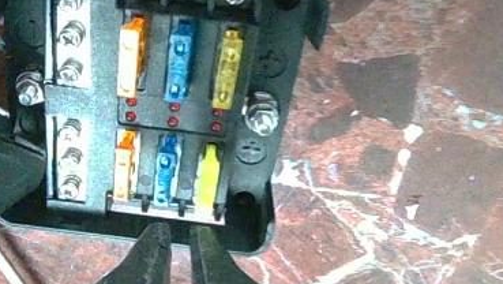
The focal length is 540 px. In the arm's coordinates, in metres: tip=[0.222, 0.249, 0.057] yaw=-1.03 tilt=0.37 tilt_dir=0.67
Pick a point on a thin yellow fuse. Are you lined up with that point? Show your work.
Thin yellow fuse: at (232, 44)
Where the gripper would land: (168, 196)
Offset right in the picture ≈ 0.019 m
Offset up in the picture ≈ 0.048 m
Picture right, in the arm's axes = (cos(yaw), sin(yaw)) = (cos(-1.03), sin(-1.03)) = (0.515, -0.857)
Picture up, in the arm's axes = (-sin(yaw), cos(yaw)) = (0.857, 0.515)
Move = offset right × picture right + offset up × picture up = 0.019 × (0.515, -0.857) + 0.048 × (0.857, 0.515) = (0.051, 0.008) m
Target = tip + move = (0.222, 0.249) + (0.051, 0.008) = (0.273, 0.257) m
Length of the move = √(0.051² + 0.008²) = 0.052 m
Lined up (within 0.02 m)? 0.052 ≥ 0.02, so no
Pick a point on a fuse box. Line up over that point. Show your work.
Fuse box: at (154, 58)
Where the gripper would land: (168, 196)
Offset right in the picture ≈ -0.003 m
Offset up in the picture ≈ 0.042 m
Picture right, in the arm's axes = (cos(yaw), sin(yaw)) = (cos(-1.03), sin(-1.03)) = (0.515, -0.857)
Picture up, in the arm's axes = (-sin(yaw), cos(yaw)) = (0.857, 0.515)
Move = offset right × picture right + offset up × picture up = -0.003 × (0.515, -0.857) + 0.042 × (0.857, 0.515) = (0.034, 0.024) m
Target = tip + move = (0.222, 0.249) + (0.034, 0.024) = (0.256, 0.273) m
Length of the move = √(0.034² + 0.024²) = 0.042 m
Lined up before moving (within 0.02 m)? 0.042 ≥ 0.02, so no
